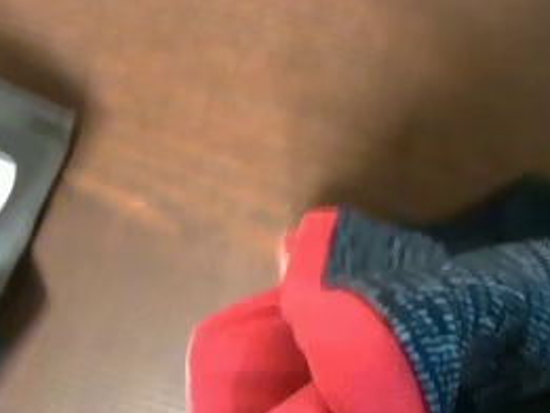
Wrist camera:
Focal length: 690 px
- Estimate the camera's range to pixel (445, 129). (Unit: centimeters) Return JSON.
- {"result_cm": 34.0}
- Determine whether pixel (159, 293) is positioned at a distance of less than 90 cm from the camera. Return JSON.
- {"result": true}
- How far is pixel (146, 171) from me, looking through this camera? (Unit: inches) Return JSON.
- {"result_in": 14.1}
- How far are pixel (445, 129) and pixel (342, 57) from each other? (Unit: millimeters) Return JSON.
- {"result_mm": 65}
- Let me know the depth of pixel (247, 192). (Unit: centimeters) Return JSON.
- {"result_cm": 35.0}
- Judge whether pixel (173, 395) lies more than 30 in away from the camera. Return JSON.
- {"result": false}
